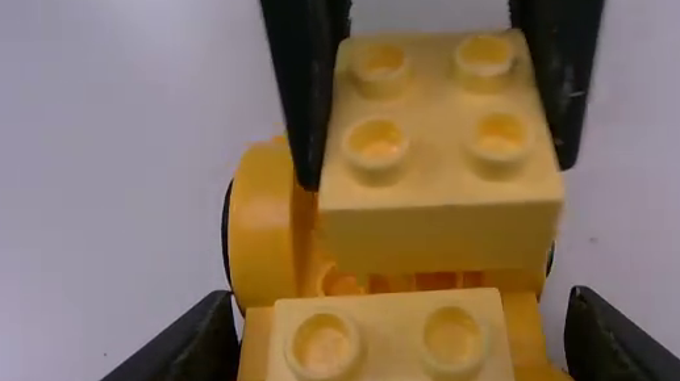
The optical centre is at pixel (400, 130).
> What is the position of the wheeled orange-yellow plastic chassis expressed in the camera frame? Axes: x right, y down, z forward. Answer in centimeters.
[2.0, 3.3, 8.3]
